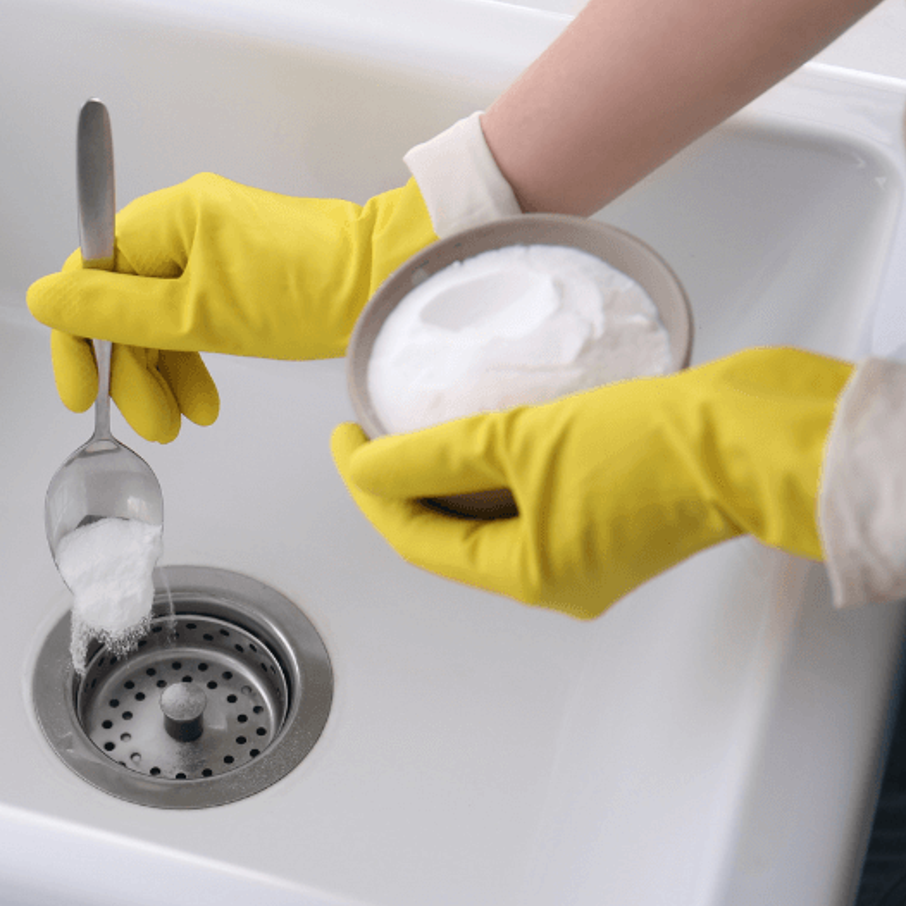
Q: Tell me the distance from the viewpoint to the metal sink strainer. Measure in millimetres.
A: 975 mm
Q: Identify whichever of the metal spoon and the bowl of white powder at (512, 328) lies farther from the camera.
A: the metal spoon
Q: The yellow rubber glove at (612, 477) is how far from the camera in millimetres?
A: 782 mm
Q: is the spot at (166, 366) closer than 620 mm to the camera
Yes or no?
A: no
